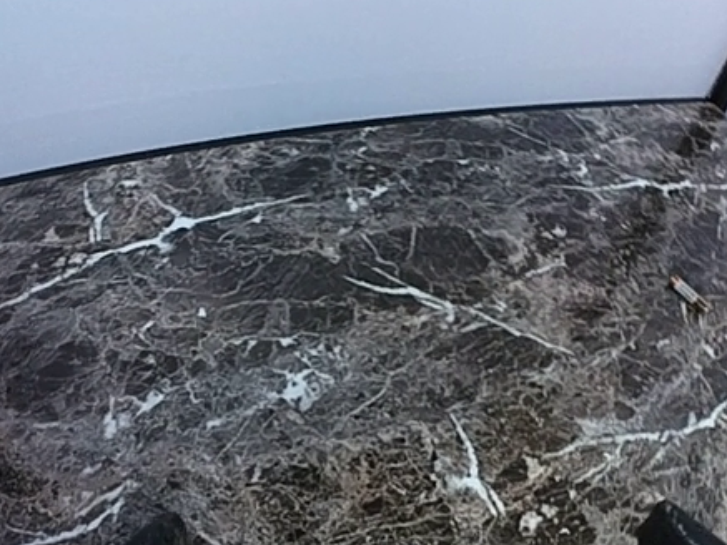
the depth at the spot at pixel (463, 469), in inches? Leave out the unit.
12.7

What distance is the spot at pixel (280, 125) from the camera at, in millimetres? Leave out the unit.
530

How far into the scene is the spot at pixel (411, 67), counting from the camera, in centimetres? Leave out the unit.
53.2

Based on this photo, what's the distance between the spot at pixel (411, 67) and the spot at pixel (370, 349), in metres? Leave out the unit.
0.302

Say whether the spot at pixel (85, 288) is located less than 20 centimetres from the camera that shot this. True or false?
false

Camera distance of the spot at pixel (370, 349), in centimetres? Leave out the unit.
36.9

